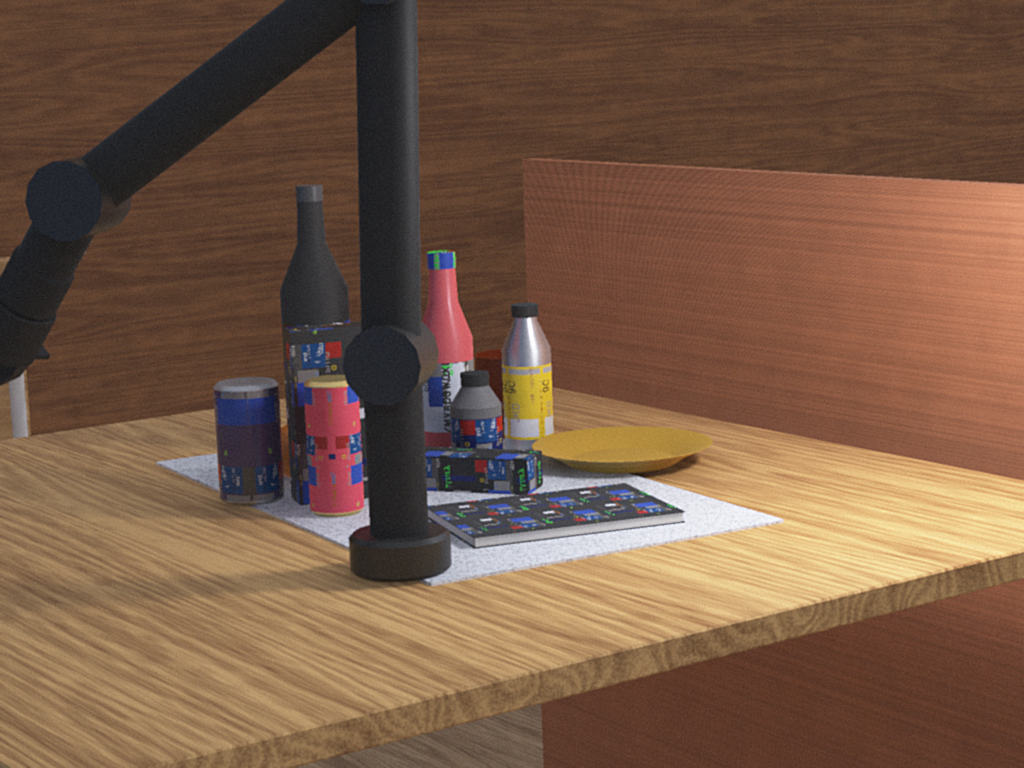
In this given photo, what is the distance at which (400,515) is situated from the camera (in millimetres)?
1853

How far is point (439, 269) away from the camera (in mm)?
2288

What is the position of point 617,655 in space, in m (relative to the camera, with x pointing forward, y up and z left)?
(1.636, -0.207, -0.080)

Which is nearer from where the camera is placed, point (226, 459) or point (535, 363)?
point (226, 459)

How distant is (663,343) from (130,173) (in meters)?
1.112

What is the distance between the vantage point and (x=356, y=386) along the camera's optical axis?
1828 millimetres

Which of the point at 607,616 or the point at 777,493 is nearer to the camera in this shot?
the point at 607,616

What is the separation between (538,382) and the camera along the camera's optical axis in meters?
2.366

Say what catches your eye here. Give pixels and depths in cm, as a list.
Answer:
- bottle [476, 413]: 222.6 cm

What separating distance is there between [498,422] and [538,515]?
0.231 meters

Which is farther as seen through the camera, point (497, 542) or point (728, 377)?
point (728, 377)

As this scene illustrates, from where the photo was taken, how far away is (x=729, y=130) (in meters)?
5.723

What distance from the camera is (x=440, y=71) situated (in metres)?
5.181

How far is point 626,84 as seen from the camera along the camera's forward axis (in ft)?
18.070

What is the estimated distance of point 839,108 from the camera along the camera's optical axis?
594.1 cm

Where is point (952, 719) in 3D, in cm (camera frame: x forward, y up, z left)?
(244.2, -38.1, -50.1)

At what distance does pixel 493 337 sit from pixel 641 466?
3132mm

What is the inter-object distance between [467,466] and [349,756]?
1.601 m
